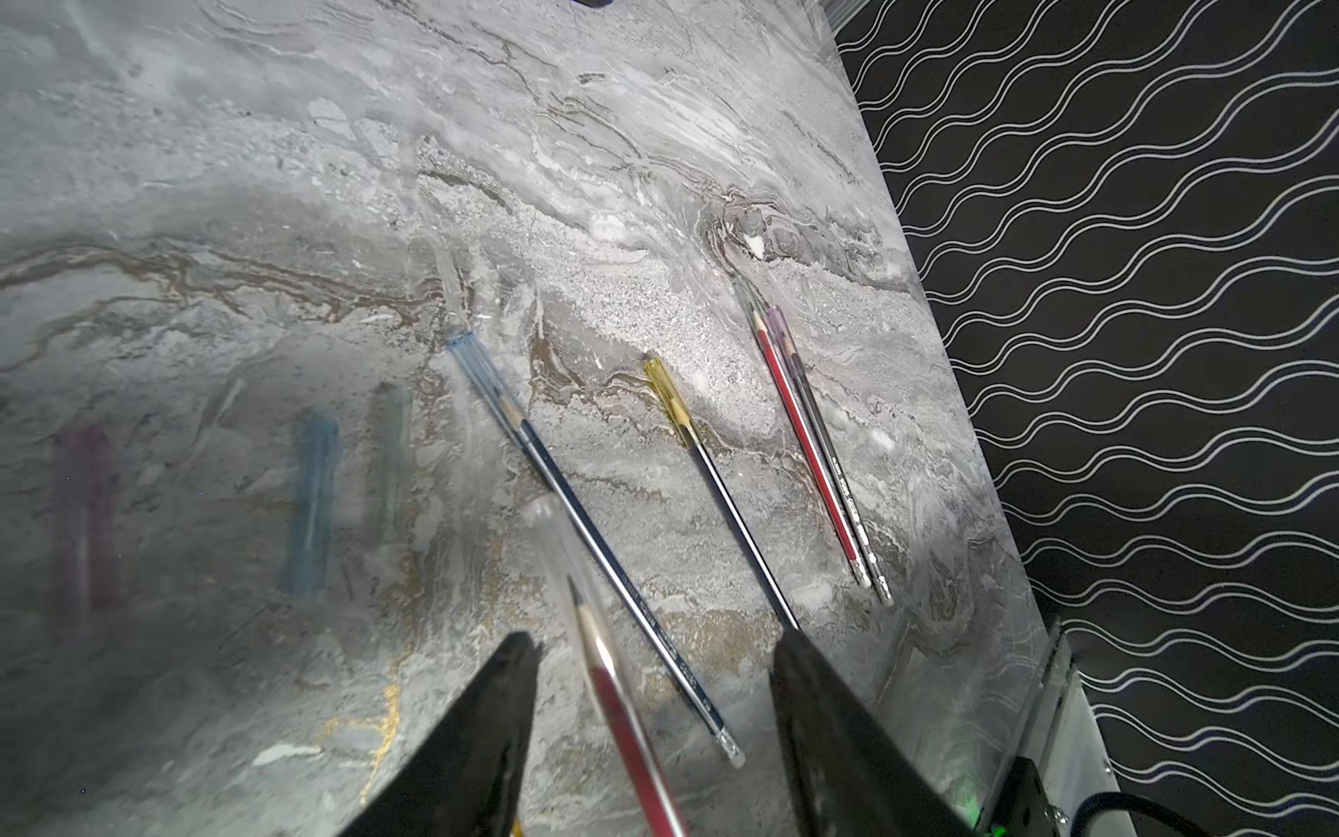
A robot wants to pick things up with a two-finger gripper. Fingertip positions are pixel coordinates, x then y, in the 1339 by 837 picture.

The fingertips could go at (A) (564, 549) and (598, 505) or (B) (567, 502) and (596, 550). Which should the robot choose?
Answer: A

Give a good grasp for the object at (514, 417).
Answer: [[510, 478], [566, 442]]

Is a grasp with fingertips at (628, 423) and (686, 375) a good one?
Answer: No

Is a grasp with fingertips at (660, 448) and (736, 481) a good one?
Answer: No

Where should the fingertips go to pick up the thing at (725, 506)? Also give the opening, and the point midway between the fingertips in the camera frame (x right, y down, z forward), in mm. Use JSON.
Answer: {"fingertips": [[699, 509], [729, 478]], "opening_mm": 27, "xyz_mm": [29, 46, 241]}

